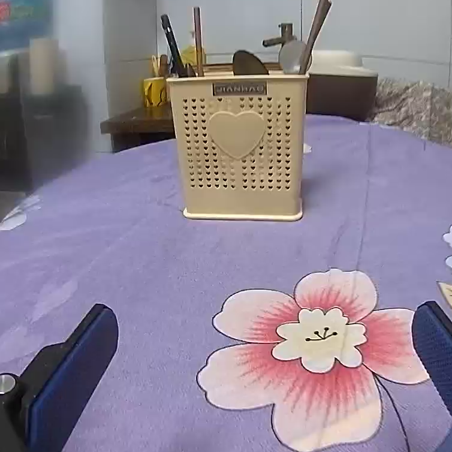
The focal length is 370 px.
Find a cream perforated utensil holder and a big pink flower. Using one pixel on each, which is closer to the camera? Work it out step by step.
Cream perforated utensil holder: pixel (238, 129), depth ≈ 35.9 cm
Big pink flower: pixel (312, 353), depth ≈ 22.1 cm
Compare the depths: 22.1 < 35.9
Closer to the camera: big pink flower
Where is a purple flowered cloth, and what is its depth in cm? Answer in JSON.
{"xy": [265, 434], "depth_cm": 16.5}
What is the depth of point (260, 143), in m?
0.366
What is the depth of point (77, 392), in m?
0.076
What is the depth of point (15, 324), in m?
0.231
